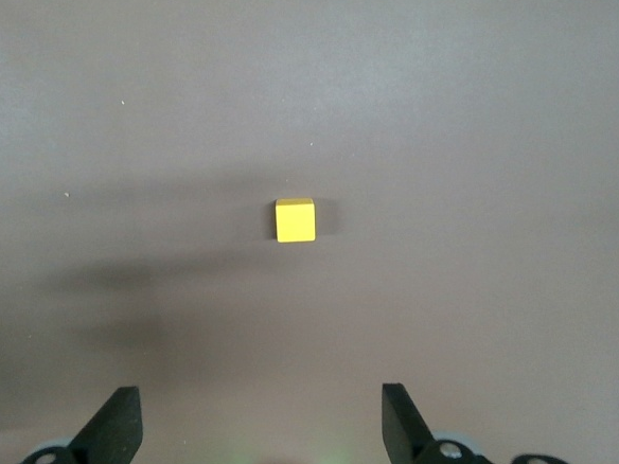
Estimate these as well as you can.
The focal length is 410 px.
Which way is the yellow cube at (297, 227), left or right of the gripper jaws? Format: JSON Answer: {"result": "right"}
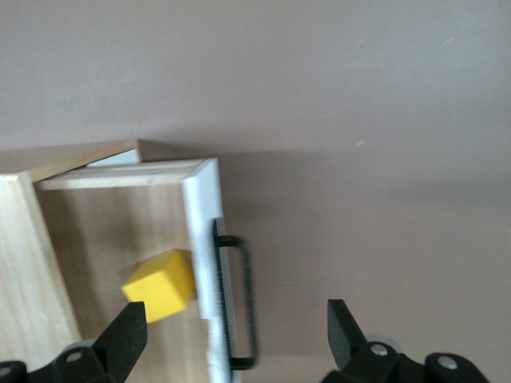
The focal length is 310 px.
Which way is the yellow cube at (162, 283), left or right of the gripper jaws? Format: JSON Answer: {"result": "left"}
